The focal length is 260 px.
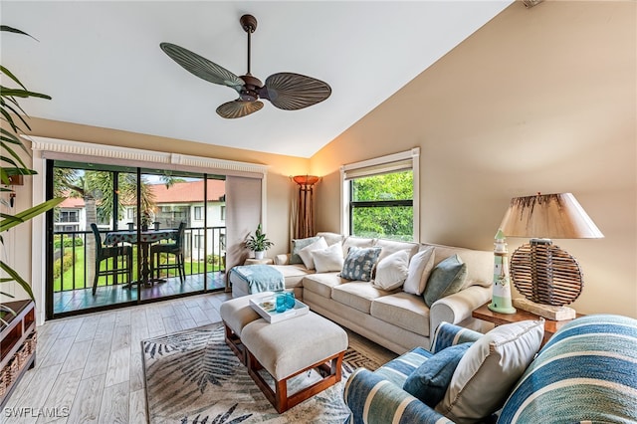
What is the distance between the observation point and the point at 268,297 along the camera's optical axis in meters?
2.41

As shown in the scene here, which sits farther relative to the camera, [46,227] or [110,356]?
[46,227]

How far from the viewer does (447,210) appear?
9.62 ft

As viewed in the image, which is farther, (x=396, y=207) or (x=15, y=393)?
(x=396, y=207)

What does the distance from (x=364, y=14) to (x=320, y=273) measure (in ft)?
9.44

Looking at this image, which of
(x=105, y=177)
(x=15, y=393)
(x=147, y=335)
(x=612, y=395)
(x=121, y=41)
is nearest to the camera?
(x=612, y=395)

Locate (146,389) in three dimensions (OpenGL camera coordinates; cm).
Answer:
(-123, -127, -185)

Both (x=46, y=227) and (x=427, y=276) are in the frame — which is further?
(x=46, y=227)

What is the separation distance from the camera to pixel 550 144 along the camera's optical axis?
2.19 metres

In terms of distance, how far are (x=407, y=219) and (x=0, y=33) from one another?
4.30 metres

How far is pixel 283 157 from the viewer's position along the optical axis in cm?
475

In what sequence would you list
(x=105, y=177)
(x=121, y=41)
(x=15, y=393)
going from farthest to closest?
(x=105, y=177), (x=121, y=41), (x=15, y=393)

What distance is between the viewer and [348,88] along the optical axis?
126 inches

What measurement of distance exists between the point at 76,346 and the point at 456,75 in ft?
15.4

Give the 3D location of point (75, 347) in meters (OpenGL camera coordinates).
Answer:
(-2.28, -1.27, -2.41)

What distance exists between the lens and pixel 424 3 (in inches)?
86.6

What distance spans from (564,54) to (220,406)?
146 inches

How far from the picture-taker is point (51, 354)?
229 cm

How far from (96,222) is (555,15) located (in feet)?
18.0

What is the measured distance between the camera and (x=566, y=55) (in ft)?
6.84

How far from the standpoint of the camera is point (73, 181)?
10.8 ft

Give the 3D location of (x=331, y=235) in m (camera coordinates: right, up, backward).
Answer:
(0.22, -0.38, -4.16)

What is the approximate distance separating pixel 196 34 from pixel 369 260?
111 inches
